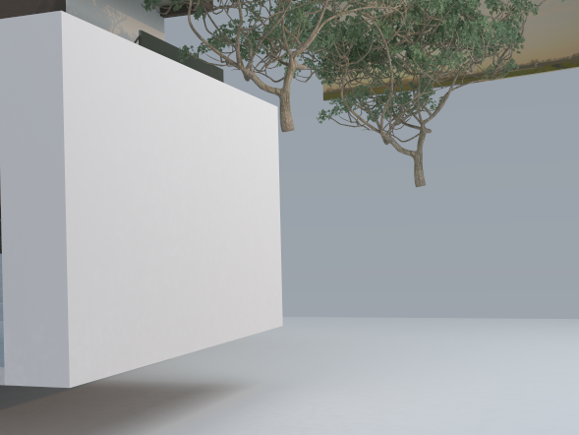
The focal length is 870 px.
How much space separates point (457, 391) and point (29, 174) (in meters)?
5.13

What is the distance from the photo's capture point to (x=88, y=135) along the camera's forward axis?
223 inches

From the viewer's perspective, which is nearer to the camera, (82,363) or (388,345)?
(82,363)

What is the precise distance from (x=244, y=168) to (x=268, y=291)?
1371 millimetres

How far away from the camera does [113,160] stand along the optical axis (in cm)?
596

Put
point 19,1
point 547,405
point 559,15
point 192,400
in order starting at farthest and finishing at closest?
1. point 559,15
2. point 19,1
3. point 192,400
4. point 547,405

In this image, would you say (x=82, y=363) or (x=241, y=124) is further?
(x=241, y=124)

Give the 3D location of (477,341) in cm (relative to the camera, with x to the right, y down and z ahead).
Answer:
(281, 187, 1311)

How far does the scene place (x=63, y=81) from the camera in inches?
212

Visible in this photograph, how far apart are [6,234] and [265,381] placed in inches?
186

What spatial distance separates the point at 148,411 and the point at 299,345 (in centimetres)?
531

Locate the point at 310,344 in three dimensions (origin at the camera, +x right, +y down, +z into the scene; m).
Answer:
(0.31, 1.93, 13.11)

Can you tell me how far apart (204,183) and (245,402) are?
227 centimetres

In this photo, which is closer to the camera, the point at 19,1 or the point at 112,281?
the point at 112,281

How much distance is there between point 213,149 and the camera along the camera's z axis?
302 inches

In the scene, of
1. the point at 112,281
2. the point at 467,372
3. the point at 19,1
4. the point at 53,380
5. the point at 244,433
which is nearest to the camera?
the point at 53,380

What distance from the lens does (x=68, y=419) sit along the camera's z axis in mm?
7569

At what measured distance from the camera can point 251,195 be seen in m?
8.54

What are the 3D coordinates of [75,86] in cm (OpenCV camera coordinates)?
(-137, -84, 553)

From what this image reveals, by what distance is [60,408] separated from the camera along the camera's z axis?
26.6 feet

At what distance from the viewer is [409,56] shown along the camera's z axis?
59.4 feet

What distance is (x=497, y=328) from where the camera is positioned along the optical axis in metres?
15.2

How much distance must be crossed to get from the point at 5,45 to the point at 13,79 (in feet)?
0.75
